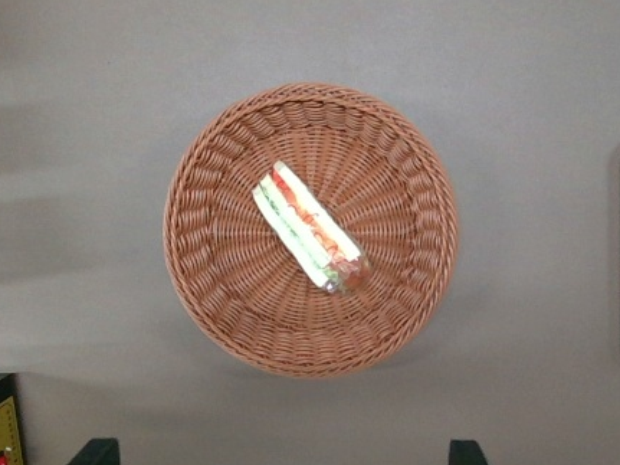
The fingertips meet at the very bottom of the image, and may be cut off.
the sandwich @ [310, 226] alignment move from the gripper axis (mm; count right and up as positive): [-5, 32]
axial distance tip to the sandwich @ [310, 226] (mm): 360
